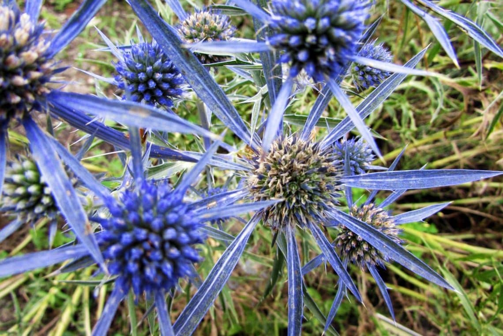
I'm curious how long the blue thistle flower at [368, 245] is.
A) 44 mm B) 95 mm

A

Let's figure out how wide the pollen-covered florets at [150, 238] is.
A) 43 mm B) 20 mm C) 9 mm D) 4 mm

B

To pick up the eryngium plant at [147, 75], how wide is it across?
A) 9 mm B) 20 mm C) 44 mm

B

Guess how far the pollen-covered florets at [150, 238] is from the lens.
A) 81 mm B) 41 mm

A

